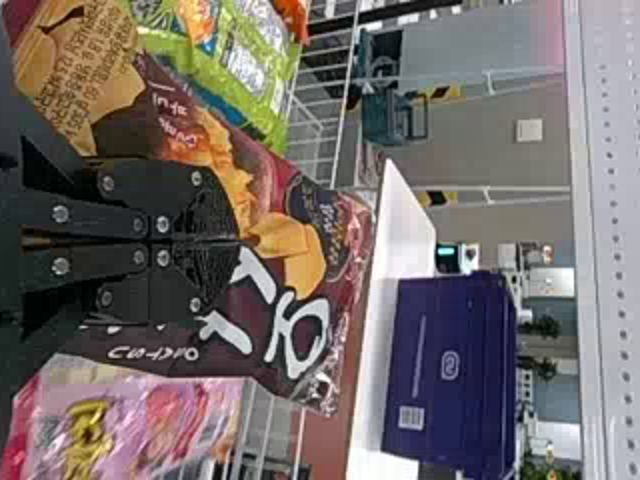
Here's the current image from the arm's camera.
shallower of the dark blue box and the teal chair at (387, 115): The dark blue box
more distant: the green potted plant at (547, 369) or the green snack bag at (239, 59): The green potted plant
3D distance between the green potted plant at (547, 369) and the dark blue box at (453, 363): 12599mm
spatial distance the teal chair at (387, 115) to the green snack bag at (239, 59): 1529mm
